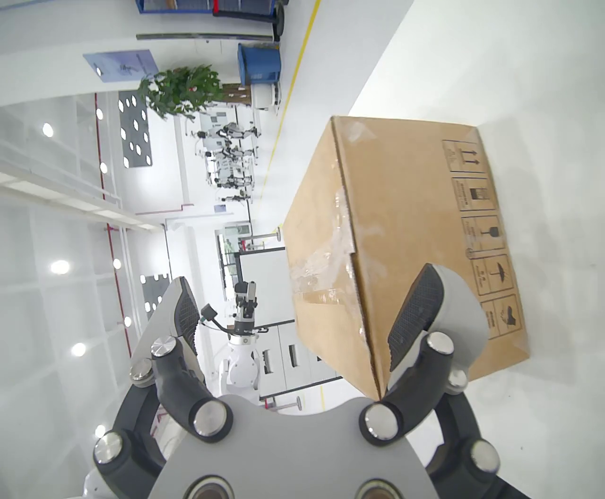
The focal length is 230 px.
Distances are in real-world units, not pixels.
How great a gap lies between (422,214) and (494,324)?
4.82 inches

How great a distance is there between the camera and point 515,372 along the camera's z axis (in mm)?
223

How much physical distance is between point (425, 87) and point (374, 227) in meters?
0.24

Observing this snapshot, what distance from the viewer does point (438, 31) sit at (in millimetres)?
246

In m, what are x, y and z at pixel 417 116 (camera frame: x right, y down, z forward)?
(0.171, -0.192, 0.313)

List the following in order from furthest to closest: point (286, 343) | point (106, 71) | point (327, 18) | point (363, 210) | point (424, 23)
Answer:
point (106, 71) → point (327, 18) → point (286, 343) → point (424, 23) → point (363, 210)

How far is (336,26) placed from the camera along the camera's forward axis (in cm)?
163.8

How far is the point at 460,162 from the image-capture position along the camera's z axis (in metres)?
0.22

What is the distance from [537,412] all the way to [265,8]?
4237 mm

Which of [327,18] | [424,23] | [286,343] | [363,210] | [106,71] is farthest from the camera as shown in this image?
[106,71]

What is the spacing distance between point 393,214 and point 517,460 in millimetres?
294

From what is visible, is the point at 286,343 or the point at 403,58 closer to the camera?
the point at 403,58

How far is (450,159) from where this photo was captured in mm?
220

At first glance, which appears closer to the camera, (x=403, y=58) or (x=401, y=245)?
(x=401, y=245)

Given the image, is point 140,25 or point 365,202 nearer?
point 365,202

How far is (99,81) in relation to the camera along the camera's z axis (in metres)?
2.73

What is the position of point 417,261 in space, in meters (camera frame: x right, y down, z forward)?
(0.105, 0.009, 0.200)

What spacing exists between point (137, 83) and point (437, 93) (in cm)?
406.6

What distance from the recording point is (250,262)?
1.05 meters

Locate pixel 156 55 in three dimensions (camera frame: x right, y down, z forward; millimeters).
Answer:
(-1672, -2358, 2555)

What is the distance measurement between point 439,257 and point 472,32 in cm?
24.0

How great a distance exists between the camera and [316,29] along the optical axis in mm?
1981

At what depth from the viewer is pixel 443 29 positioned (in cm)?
23.9
